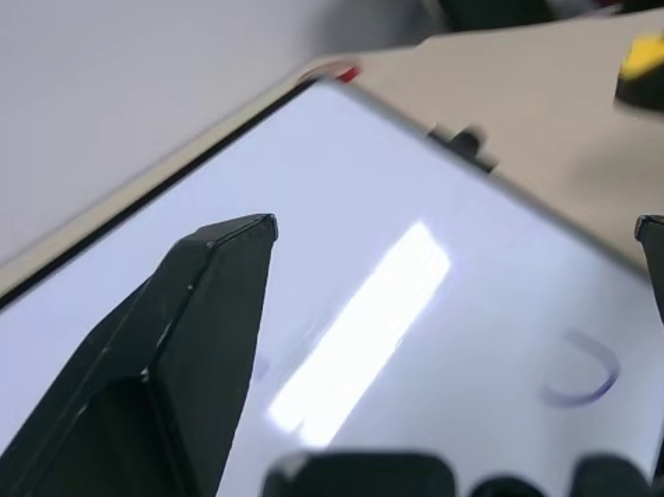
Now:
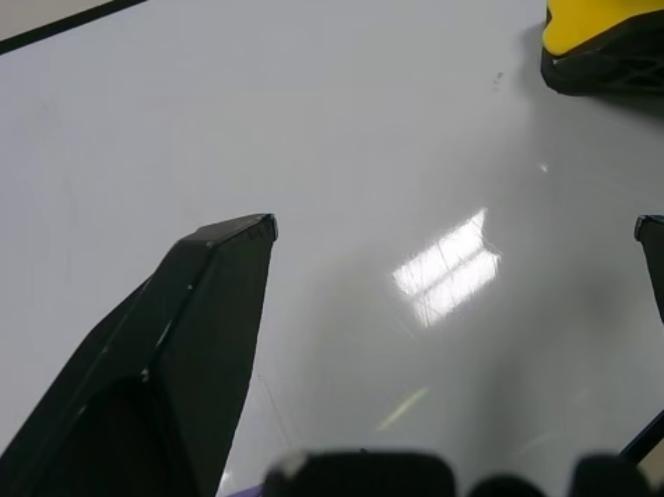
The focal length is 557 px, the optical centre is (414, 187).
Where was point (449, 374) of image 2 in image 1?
out of view
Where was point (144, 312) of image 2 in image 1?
on the gripper
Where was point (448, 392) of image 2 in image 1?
out of view
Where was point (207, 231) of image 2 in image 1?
on the gripper
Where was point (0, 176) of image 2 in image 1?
out of view
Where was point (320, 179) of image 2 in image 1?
out of view
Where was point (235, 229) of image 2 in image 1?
on the gripper
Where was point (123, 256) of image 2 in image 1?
out of view
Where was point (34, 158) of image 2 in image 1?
out of view
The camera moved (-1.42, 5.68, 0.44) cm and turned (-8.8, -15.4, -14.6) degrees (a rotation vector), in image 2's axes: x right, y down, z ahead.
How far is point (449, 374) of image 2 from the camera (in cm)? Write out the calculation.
Match in image 1: out of view, so can't triangulate
Depth by eye ~ 14.5 cm
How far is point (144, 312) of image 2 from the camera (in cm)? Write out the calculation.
Match in image 1: it moves with the camera, so can't triangulate
Depth by eye ~ 6.5 cm
